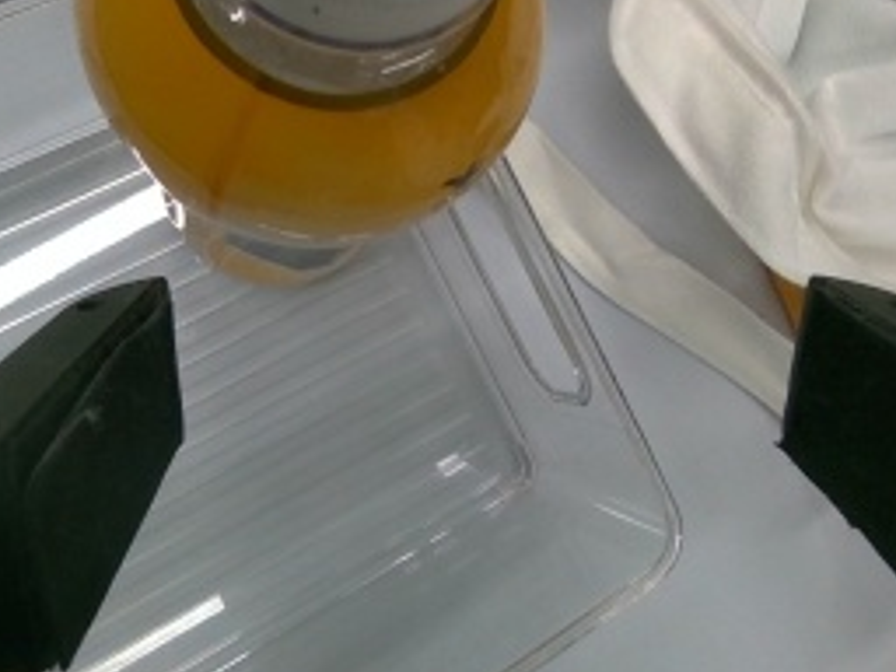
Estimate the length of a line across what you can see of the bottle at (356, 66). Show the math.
Physical span ≈ 5.6 cm
Edge pixels: (89, 66), (537, 66)
Apparent span = 537 − 89 = 448 px
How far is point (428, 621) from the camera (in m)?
0.228
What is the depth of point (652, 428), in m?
0.250
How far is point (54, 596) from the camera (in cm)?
6.6
